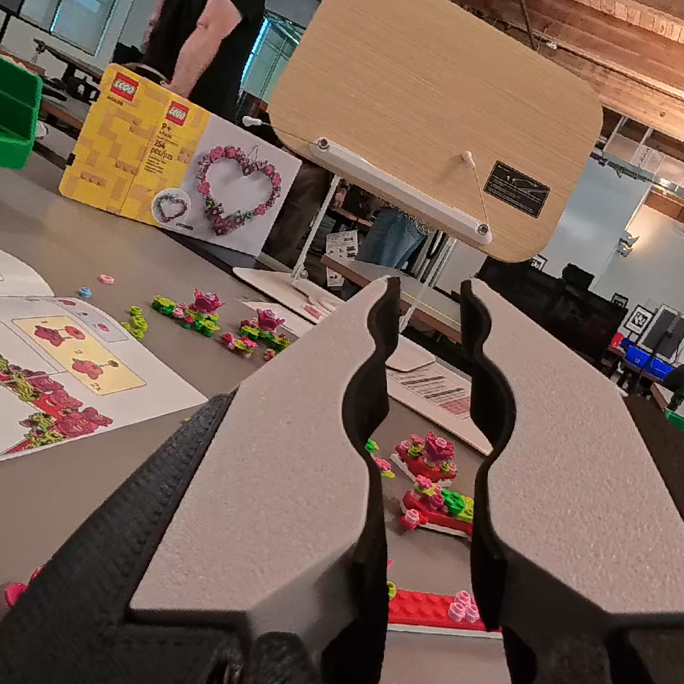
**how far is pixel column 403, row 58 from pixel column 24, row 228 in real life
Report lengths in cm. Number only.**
41

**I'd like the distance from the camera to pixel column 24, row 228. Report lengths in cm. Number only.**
49

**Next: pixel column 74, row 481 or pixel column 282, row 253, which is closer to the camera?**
pixel column 74, row 481

